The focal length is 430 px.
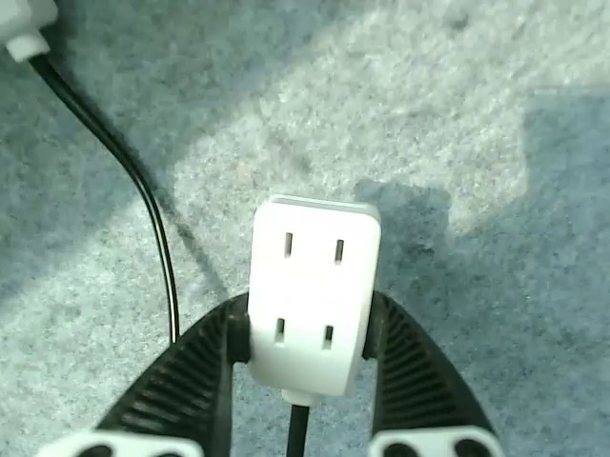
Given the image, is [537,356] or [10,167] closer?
[10,167]

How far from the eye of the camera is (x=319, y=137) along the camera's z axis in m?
0.154

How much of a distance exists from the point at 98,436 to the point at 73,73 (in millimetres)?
126

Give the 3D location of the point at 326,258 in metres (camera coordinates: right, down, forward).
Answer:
(0.002, 0.008, 0.112)

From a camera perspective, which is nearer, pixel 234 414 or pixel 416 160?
pixel 416 160

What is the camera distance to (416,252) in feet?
0.557

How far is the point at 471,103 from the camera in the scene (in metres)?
0.146

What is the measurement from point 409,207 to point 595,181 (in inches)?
2.58

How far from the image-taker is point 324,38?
141 millimetres

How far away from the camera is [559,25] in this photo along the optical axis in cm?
13.5

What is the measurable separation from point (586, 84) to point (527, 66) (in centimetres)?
2.1

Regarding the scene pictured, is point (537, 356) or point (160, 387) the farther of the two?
point (537, 356)

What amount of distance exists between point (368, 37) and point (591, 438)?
0.208 meters

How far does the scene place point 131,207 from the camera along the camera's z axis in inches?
6.62

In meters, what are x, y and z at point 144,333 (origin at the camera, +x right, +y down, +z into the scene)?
(-0.077, 0.047, 0.191)

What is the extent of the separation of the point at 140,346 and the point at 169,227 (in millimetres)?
62

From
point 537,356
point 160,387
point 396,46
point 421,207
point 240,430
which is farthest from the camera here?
point 240,430

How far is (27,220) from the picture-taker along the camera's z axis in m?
0.173

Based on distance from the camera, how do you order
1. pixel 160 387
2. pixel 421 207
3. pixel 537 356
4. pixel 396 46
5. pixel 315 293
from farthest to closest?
pixel 537 356
pixel 421 207
pixel 396 46
pixel 315 293
pixel 160 387

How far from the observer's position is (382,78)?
14.4cm

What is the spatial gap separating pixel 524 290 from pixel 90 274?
0.179 metres

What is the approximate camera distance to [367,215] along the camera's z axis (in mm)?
108

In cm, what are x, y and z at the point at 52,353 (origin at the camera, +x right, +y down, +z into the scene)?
(-12.2, 5.8, 19.9)
